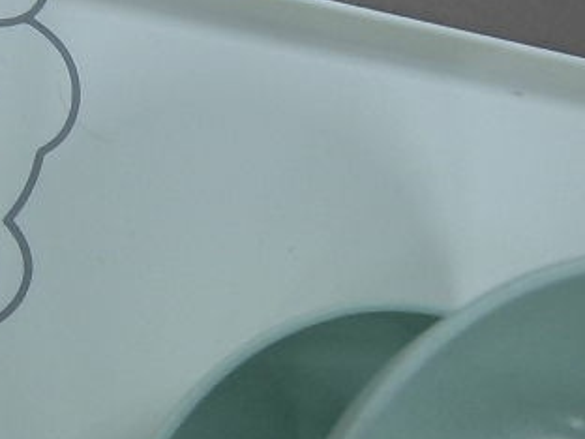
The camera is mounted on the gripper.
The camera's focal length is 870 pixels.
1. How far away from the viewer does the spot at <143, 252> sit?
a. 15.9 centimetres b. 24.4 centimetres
b.
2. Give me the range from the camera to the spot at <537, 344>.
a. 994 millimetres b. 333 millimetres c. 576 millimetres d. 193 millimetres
d.
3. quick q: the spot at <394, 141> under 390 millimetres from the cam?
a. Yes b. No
a.
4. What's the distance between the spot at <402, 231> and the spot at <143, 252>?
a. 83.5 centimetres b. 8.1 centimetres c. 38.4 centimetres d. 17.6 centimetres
b.
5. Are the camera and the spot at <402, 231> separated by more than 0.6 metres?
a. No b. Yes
a.
